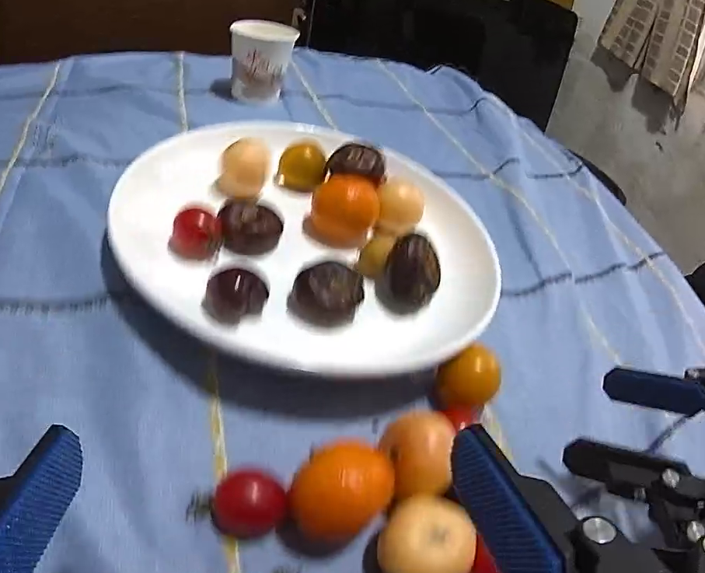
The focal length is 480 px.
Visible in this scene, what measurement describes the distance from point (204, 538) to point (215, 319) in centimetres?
11.5

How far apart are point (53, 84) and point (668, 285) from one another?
2.333 feet

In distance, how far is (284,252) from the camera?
1.022ft

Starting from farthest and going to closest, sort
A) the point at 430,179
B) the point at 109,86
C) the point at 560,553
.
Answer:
the point at 109,86 → the point at 430,179 → the point at 560,553

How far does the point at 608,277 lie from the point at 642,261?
0.08m

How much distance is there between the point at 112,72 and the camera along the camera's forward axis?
47.6 centimetres

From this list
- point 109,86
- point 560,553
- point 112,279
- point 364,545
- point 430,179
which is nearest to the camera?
point 560,553

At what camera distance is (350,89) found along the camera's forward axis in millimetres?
588

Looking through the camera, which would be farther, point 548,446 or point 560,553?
point 548,446

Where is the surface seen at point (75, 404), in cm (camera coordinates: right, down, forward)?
(-13.2, 5.7, 19.7)

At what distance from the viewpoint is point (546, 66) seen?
152.7 centimetres

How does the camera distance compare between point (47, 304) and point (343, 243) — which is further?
point (343, 243)

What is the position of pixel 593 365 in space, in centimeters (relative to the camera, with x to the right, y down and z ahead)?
(18.3, 5.6, 32.4)

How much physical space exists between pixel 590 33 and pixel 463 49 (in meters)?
0.61

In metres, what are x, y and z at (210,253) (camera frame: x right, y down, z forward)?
(-0.086, -0.020, 0.280)

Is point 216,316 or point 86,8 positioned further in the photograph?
point 86,8

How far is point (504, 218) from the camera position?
1.428ft

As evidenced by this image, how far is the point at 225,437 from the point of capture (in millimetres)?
213

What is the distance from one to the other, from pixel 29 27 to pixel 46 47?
0.08 meters

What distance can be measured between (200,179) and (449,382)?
0.22 m

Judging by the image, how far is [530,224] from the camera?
0.42 m

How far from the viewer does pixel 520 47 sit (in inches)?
56.62

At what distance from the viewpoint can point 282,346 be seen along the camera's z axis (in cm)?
25.1
